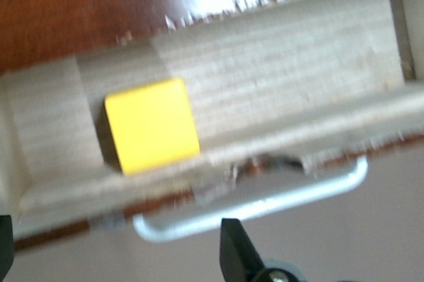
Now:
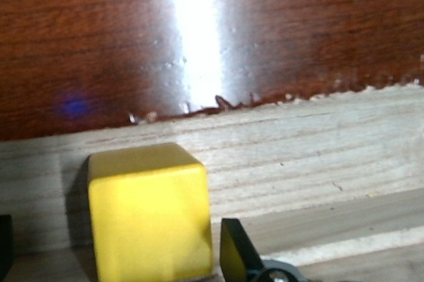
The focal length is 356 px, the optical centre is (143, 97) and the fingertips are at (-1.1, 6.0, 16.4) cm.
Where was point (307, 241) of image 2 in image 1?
[272, 129]
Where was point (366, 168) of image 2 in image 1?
[327, 79]
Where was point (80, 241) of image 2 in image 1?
[109, 155]
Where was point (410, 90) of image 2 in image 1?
[358, 7]
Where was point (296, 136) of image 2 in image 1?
[264, 62]
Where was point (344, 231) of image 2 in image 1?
[303, 121]
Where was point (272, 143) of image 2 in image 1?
[245, 69]
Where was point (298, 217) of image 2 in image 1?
[273, 121]
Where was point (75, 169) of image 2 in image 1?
[99, 107]
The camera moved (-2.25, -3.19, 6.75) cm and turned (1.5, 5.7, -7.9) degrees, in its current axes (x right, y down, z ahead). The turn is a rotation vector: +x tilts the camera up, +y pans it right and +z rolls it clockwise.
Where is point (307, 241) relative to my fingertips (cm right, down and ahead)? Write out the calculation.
In image 1: (272, 129)
Lens distortion: small
With the camera's turn undone = (272, 129) rotated by (-1.5, -5.7, 7.9) degrees = (228, 152)
Parallax in y = 152 - 241 = -89 px
Pixels from centre = 152 - 97 = 55 px
Depth = (focal length * move down - pixels from centre * move ahead) / parallax = (356 * (-3.19) - 55 * 6.75) / (-89) = (-1135.64 - 371.25) / (-89) = -1506.89 / (-89) = 16.9 cm
Right of the camera = (x - centre x) * depth / focal length = (307 - 143) * 16.9 / 356 = 7.8 cm
Down from the camera = (y - centre y) * depth / focal length = (241 - 97) * 16.9 / 356 = 6.8 cm
Offset = (right, down, depth) - fingertips = (7.8, 6.8, 16.9) - (-1.1, 6.0, 16.4) = (8.9, 0.8, 0.5) cm
Would closing now pinch that exact spot? no
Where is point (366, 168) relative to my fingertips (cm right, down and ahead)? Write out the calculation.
In image 1: (327, 79)
Lens distortion: small
With the camera's turn undone = (327, 79) rotated by (-1.5, -5.7, 7.9) degrees = (284, 111)
Parallax in x = 284 - 366 = -82 px
Pixels from centre = 284 - 143 = 141 px
Depth = (focal length * move right - pixels from centre * move ahead) / parallax = (356 * (-2.25) - 141 * 6.75) / (-82) = (-801 - 951.75) / (-82) = -1752.75 / (-82) = 21.4 cm
Right of the camera ≈ 13.6 cm
Down from the camera ≈ 4.3 cm
Offset = (right, down, depth) - fingertips = (13.6, 4.3, 21.4) - (-1.1, 6.0, 16.4) = (14.7, -1.7, 5.0) cm
Would closing now pinch that exact spot? no
